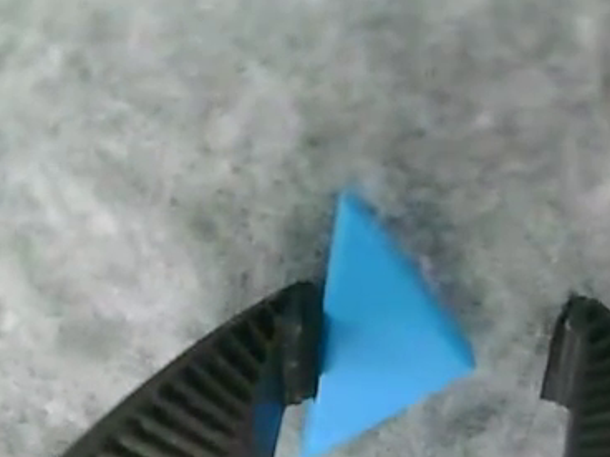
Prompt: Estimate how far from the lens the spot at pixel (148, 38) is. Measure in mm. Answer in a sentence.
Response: In camera coordinates, the spot at pixel (148, 38) has a depth of 105 millimetres.

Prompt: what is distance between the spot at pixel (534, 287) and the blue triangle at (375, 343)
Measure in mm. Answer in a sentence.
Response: The vector from the spot at pixel (534, 287) to the blue triangle at (375, 343) has a length of 26 millimetres.

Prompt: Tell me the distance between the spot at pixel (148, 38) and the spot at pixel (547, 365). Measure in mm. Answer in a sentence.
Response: The actual distance between the spot at pixel (148, 38) and the spot at pixel (547, 365) is close to 78 millimetres.

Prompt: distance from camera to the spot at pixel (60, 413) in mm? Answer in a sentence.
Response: The camera is separated from the spot at pixel (60, 413) by 133 millimetres.

